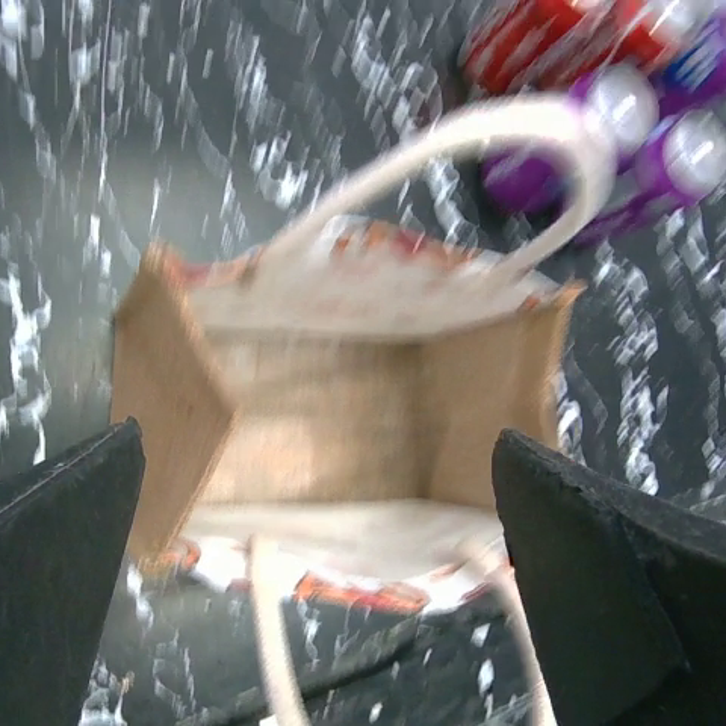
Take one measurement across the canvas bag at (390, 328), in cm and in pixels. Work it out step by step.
Real span ≈ 25.1 cm
Edges: (113, 366), (570, 304)
Span in the image = √((570 - 113)² + (366 - 304)²) = 461 px
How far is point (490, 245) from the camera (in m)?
0.474
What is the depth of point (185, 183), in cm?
38.8
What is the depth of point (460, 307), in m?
0.329
